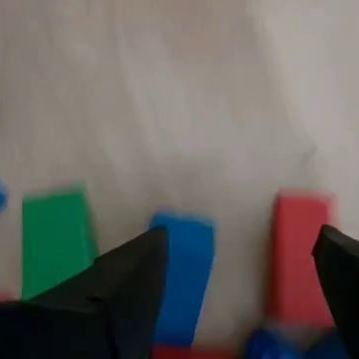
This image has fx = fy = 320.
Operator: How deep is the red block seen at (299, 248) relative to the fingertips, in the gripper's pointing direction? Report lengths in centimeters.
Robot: 3.2 cm
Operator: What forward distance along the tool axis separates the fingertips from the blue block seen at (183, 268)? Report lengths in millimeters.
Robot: 20 mm
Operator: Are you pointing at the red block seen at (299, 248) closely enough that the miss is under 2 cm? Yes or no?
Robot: No
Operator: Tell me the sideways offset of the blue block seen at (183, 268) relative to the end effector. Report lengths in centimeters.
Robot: 2.4 cm to the left
